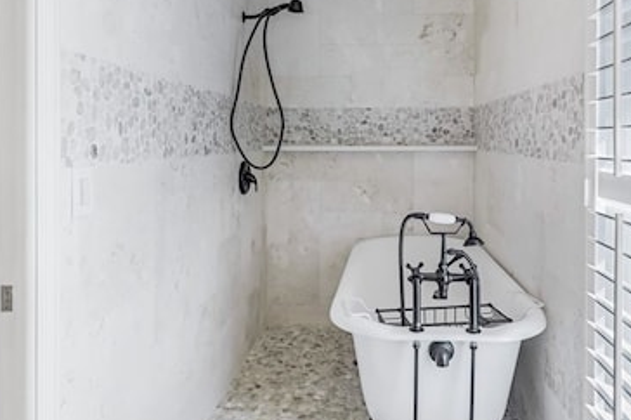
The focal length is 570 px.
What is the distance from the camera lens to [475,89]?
11.7 feet

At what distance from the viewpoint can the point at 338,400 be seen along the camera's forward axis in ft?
8.82

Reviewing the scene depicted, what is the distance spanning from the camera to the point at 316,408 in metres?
2.62

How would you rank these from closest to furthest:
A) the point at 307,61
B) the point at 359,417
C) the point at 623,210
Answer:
the point at 623,210 < the point at 359,417 < the point at 307,61

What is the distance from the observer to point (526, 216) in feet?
7.61

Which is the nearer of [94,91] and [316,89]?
[94,91]

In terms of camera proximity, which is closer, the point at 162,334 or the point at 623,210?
the point at 623,210

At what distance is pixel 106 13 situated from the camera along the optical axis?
5.20 ft

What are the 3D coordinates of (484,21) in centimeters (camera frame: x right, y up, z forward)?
(101, 112, 319)

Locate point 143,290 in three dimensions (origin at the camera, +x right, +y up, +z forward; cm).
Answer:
(-54, -25, 193)

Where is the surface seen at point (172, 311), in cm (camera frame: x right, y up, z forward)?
(-51, -36, 220)

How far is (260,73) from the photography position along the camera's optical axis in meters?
3.61

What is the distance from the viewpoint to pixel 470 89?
3617 millimetres

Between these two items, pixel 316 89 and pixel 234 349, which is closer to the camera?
pixel 234 349

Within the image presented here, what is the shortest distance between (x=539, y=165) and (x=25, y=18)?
1.72m

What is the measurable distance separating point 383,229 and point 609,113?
242cm

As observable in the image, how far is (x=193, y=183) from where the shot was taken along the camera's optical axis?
93.7 inches

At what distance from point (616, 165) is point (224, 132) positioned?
194 cm

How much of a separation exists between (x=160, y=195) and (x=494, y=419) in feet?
4.73

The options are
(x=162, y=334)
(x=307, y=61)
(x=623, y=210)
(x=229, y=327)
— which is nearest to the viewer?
(x=623, y=210)

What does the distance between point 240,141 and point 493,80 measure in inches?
56.4

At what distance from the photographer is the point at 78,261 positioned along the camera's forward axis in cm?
152

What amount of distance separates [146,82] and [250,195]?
1572 millimetres
